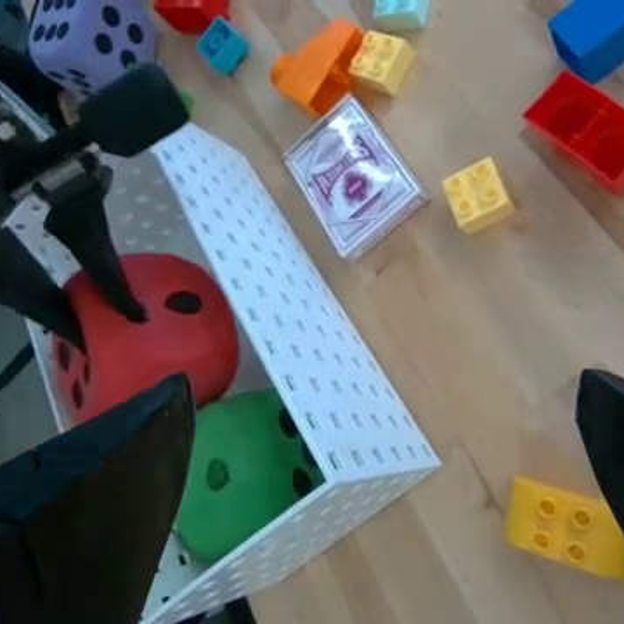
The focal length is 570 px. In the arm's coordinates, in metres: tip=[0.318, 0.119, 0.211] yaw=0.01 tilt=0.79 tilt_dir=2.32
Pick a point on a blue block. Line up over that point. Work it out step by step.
Blue block: pixel (222, 45)
Where the gripper would land: (608, 416)
Offset right in the picture ≈ -0.257 m
Offset up in the picture ≈ 0.293 m
Picture right, in the arm's axes = (cos(yaw), sin(yaw)) = (cos(0.01), sin(0.01)) = (1.000, 0.010)
Picture up, in the arm's axes = (-sin(yaw), cos(yaw)) = (-0.010, 1.000)
Move = offset right × picture right + offset up × picture up = -0.257 × (1.000, 0.010) + 0.293 × (-0.010, 1.000) = (-0.260, 0.290) m
Target = tip + move = (0.318, 0.119) + (-0.260, 0.290) = (0.058, 0.409) m
Distance to move = √((-0.260)² + 0.290²) = 0.389 m
Lined up to begin with (within 0.02 m)? 0.389 ≥ 0.02, so no
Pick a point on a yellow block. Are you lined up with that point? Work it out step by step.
Yellow block: pixel (562, 527)
Where the gripper would land: (608, 416)
Offset right in the picture ≈ -0.022 m
Offset up in the picture ≈ -0.054 m
Picture right, in the arm's axes = (cos(yaw), sin(yaw)) = (cos(0.01), sin(0.01)) = (1.000, 0.010)
Picture up, in the arm's axes = (-sin(yaw), cos(yaw)) = (-0.010, 1.000)
Move = offset right × picture right + offset up × picture up = -0.022 × (1.000, 0.010) + (-0.054) × (-0.010, 1.000) = (-0.021, -0.054) m
Target = tip + move = (0.318, 0.119) + (-0.021, -0.054) = (0.297, 0.065) m
Distance to move = √((-0.021)² + (-0.054)²) = 0.058 m
Lined up (within 0.02 m)? 0.058 ≥ 0.02, so no
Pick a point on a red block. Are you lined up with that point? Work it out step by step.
Red block: pixel (600, 136)
Where the gripper would land: (608, 416)
Offset right in the picture ≈ 0.012 m
Offset up in the picture ≈ 0.137 m
Picture right, in the arm's axes = (cos(yaw), sin(yaw)) = (cos(0.01), sin(0.01)) = (1.000, 0.010)
Picture up, in the arm's axes = (-sin(yaw), cos(yaw)) = (-0.010, 1.000)
Move = offset right × picture right + offset up × picture up = 0.012 × (1.000, 0.010) + 0.137 × (-0.010, 1.000) = (0.011, 0.137) m
Target = tip + move = (0.318, 0.119) + (0.011, 0.137) = (0.329, 0.256) m
Distance to move = √(0.011² + 0.137²) = 0.137 m
Lined up (within 0.02 m)? 0.137 ≥ 0.02, so no
